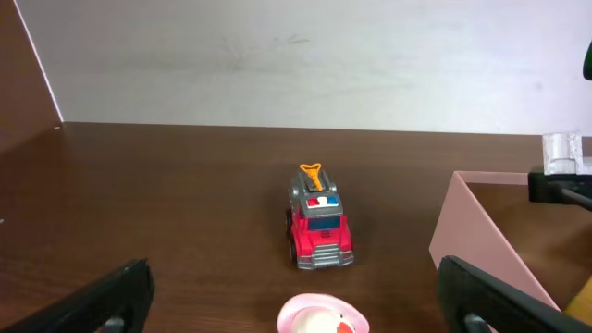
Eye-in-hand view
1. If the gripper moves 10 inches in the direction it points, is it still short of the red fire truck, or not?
no
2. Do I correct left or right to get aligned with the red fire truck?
Relative to my fingers, the red fire truck is on my right.
